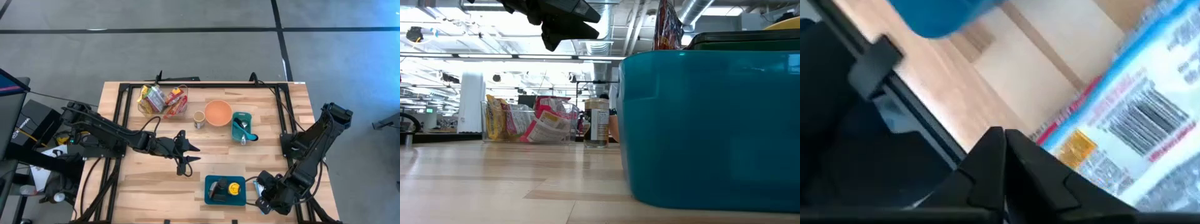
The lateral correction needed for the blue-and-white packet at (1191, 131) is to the right.
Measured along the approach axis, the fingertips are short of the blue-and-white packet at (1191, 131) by 1.6 inches.
